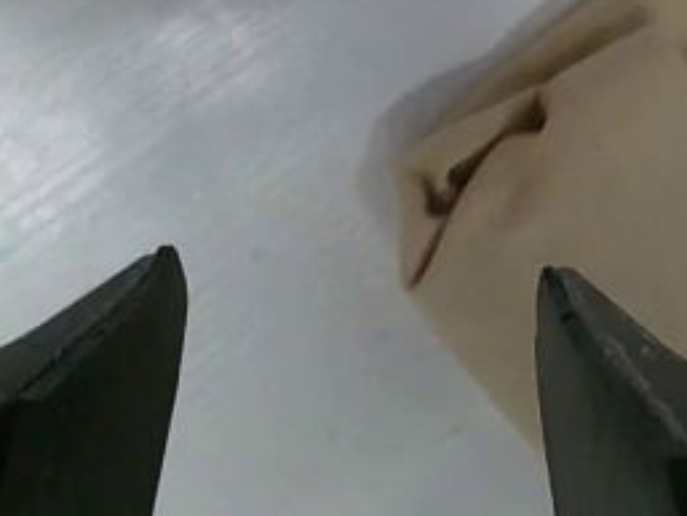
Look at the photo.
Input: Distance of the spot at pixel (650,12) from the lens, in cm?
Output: 22
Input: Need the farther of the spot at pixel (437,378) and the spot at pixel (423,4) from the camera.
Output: spot at pixel (437,378)
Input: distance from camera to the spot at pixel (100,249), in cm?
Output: 22
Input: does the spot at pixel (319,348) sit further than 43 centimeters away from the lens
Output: no
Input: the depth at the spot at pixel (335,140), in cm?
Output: 22
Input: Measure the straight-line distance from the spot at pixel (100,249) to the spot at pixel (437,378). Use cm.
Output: 9
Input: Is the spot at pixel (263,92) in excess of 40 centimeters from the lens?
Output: no
